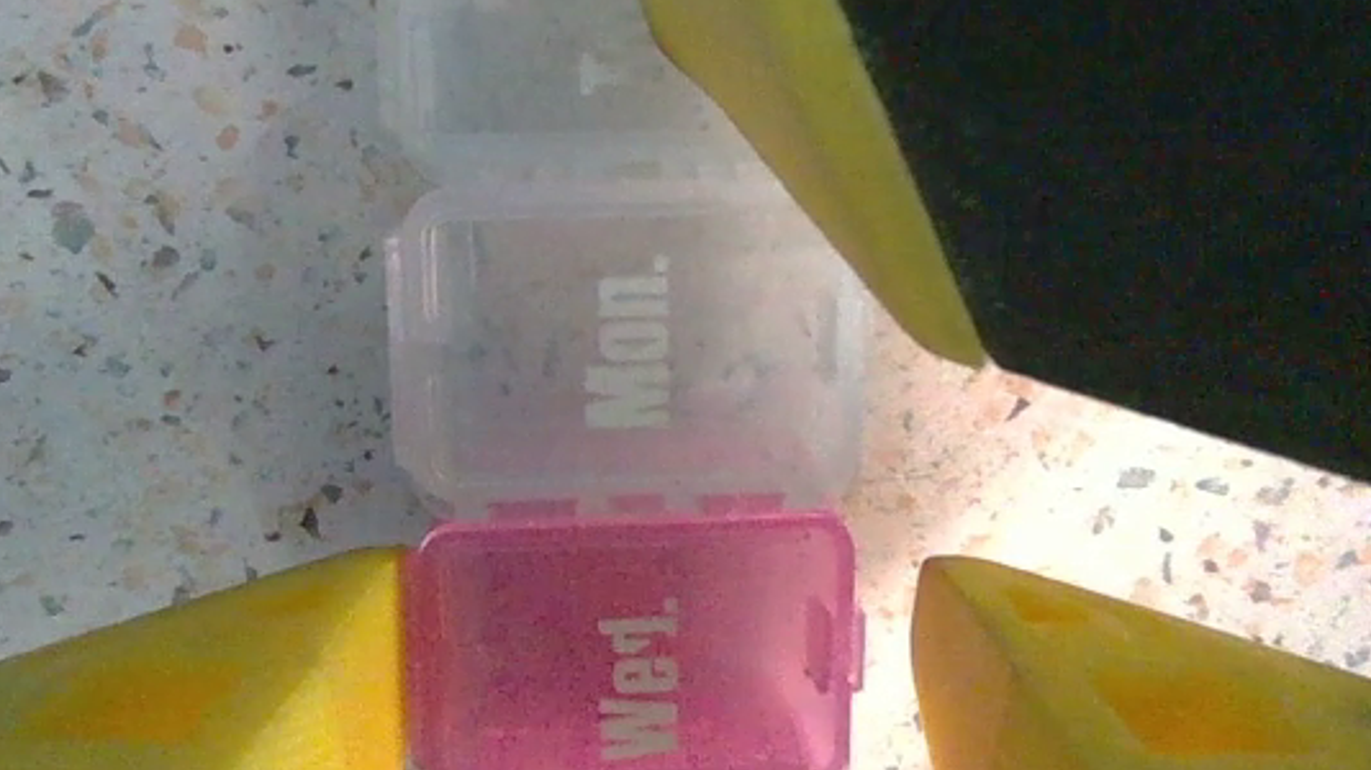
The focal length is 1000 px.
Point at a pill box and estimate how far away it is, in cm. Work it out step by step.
Pixel: (596, 663)
Edge pixels: (410, 671), (862, 657)
Span in the image = √((862 − 410)² + (671 − 657)²) = 452 px
Actual span ≈ 4.0 cm
Depth = focal length × actual span ÷ span in the image = 1000 × 4.0 ÷ 452 = 8.8 cm
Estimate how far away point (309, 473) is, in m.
0.108
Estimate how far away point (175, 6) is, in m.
0.100
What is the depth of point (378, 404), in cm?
10.7
